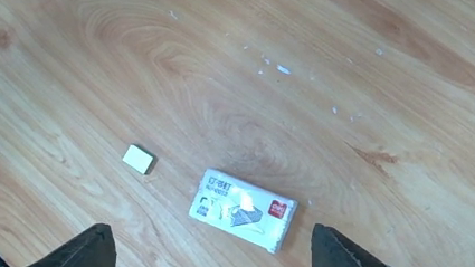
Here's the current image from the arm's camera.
Should the jaws be shifted right to match up with the small white staple block at [135, 159]?
No.
how far do I still have to push forward to be even with the small white staple block at [135, 159]
Report lengths in centimetres.
11.8 cm.
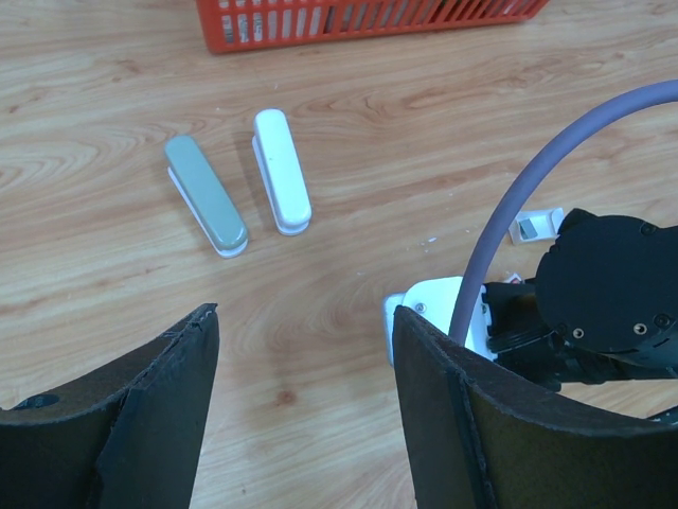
Should the jaws be shifted right to match up with the grey-green bar?
No.
how far do I still have to push forward to be even with the grey-green bar
Report lengths in centimetres.
20.7 cm.
